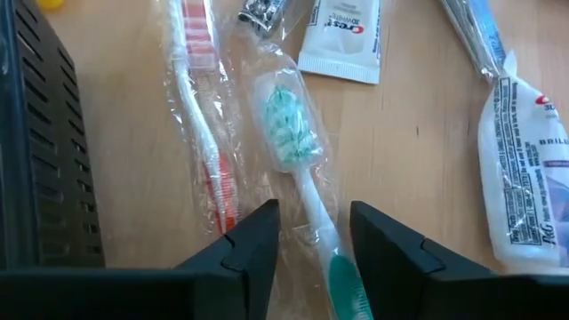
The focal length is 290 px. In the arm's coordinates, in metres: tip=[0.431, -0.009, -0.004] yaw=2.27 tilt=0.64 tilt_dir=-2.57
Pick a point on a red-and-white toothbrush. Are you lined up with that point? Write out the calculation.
Red-and-white toothbrush: pixel (203, 133)
Where the gripper would land if lowered vertically: (313, 212)
Error right in the picture ≈ -0.044 m
Error up in the picture ≈ 0.030 m
Picture right, in the arm's axes = (cos(yaw), sin(yaw)) = (cos(2.27), sin(2.27)) = (-0.644, 0.765)
Picture up, in the arm's axes = (-sin(yaw), cos(yaw)) = (-0.765, -0.644)
Move = error right * picture right + error up * picture up = -0.044 * (-0.644, 0.765) + 0.030 * (-0.765, -0.644) = (0.005, -0.053) m
New position = tip + move = (0.431, -0.009) + (0.005, -0.053) = (0.436, -0.062) m
Length of the move = sqrt(0.005^2 + (-0.053)^2) = 0.053 m
Lined up (within 0.02 m)? 0.053 >= 0.02, so no
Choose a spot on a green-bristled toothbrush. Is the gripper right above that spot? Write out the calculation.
Green-bristled toothbrush: pixel (298, 168)
Where the gripper would land if lowered vertically: (313, 212)
Error right in the picture ≈ -0.007 m
Error up in the picture ≈ 0.015 m
Picture right, in the arm's axes = (cos(yaw), sin(yaw)) = (cos(2.27), sin(2.27)) = (-0.644, 0.765)
Picture up, in the arm's axes = (-sin(yaw), cos(yaw)) = (-0.765, -0.644)
Move = error right * picture right + error up * picture up = -0.007 * (-0.644, 0.765) + 0.015 * (-0.765, -0.644) = (-0.007, -0.015) m
New position = tip + move = (0.431, -0.009) + (-0.007, -0.015) = (0.424, -0.024) m
Length of the move = sqrt((-0.007)^2 + (-0.015)^2) = 0.017 m
Lined up (within 0.02 m)? 0.017 < 0.02, so yes
